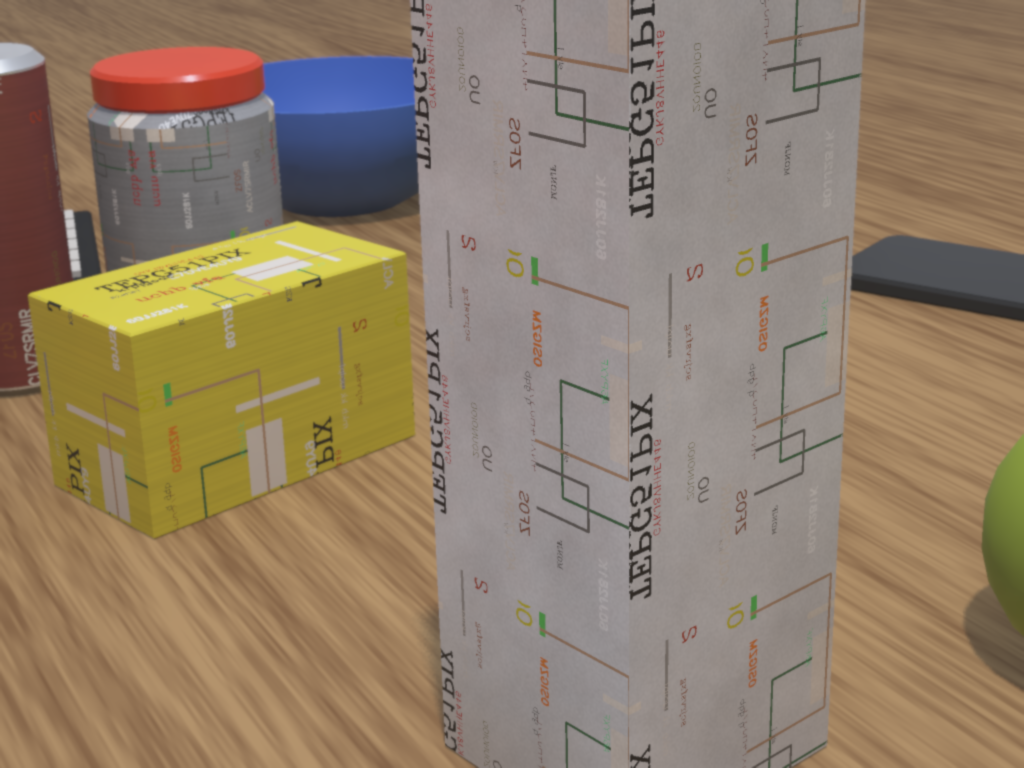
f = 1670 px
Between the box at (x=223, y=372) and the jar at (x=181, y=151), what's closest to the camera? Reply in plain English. Of the box at (x=223, y=372) and the jar at (x=181, y=151), the one in front from the camera's view is the box.
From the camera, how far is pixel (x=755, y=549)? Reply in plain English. Pixel (x=755, y=549) appears at a camera distance of 15.2 inches.
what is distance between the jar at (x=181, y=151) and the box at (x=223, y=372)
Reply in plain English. The jar at (x=181, y=151) and the box at (x=223, y=372) sit about 6.5 inches from each other.
